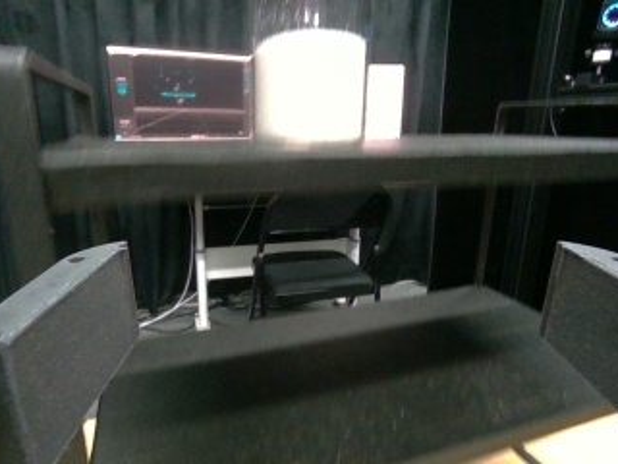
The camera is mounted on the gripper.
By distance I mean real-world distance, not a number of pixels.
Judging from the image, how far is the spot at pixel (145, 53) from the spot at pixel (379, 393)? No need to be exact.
approx. 1.8 metres

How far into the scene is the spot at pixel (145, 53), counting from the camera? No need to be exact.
approx. 1.8 metres

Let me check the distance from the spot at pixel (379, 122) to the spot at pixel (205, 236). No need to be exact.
approx. 1.0 metres

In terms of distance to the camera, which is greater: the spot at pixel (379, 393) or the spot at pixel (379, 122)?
the spot at pixel (379, 122)

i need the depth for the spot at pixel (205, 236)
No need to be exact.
approx. 2.1 metres

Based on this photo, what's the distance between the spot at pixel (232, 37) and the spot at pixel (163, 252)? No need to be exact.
approx. 1.1 metres

